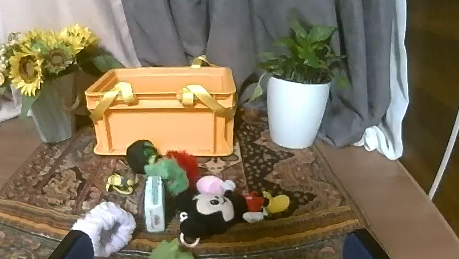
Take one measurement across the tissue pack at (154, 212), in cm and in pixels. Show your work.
True size ≈ 8.6 cm
Edge pixels: (153, 176), (155, 232)
Apparent size = sqrt((155 - 153)^2 + (232 - 176)^2) = 56 px
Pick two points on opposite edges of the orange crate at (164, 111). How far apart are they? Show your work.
True size ≈ 28.3 cm
Edge pixels: (90, 111), (235, 111)
Apparent size = 235 - 90 = 145 px
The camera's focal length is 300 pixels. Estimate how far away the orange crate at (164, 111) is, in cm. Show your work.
Distance from the camera = focal length * true size / apparent size = 300 * 28.3 / 145 = 58.6 cm
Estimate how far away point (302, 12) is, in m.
0.620
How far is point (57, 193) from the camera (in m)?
0.498
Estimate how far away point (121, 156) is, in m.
0.617
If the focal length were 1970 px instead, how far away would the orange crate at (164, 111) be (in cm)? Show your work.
Distance from the camera = focal length * true size / apparent size = 1970 * 28.3 / 145 = 384.5 cm
